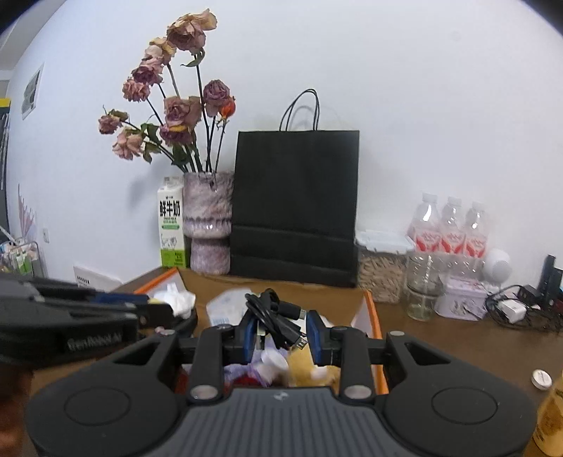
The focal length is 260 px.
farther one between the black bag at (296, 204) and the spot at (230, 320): the black bag at (296, 204)
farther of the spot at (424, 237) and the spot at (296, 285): the spot at (424, 237)
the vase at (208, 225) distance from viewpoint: 55.3 centimetres
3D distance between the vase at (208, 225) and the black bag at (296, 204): 19.9 centimetres
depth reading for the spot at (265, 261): 54.0 centimetres
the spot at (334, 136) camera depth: 43.4 centimetres
